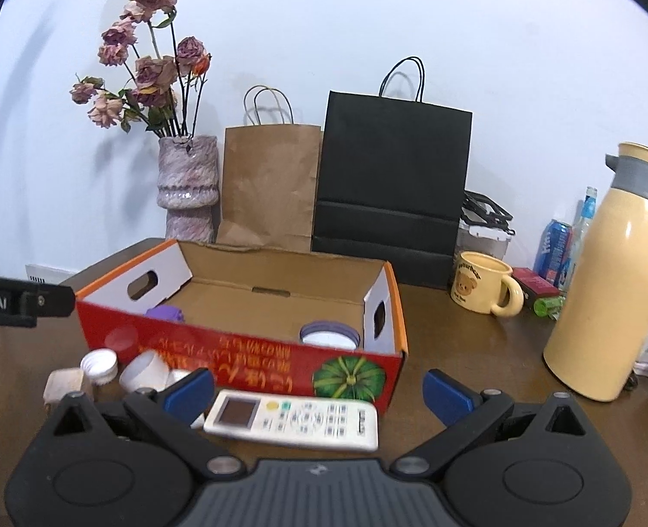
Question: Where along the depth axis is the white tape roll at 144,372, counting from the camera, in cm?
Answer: 21.8 centimetres

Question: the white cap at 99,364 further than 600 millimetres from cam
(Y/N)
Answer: N

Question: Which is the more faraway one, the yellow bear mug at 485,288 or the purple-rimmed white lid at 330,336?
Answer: the yellow bear mug

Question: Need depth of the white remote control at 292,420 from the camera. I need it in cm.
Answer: 21.9 centimetres

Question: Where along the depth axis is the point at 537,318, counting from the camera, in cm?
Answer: 47.6 centimetres

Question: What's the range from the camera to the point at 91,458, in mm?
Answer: 43 millimetres

